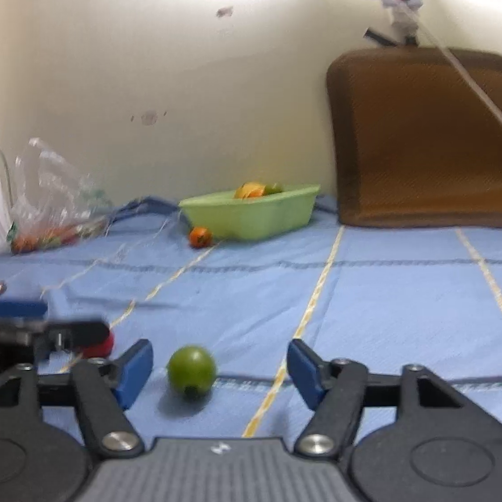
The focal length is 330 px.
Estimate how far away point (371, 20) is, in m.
0.380
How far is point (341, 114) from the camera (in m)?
0.457
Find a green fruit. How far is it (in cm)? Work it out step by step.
Pixel: (190, 371)
Edges: (171, 355), (212, 386)
Size in pixels = √((212 - 171)² + (386 - 355)²) = 51 px
True size ≈ 2.8 cm
Depth = focal length · true size / size in pixels = 330 · 2.8 / 51 = 18.1 cm
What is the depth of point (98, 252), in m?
0.494
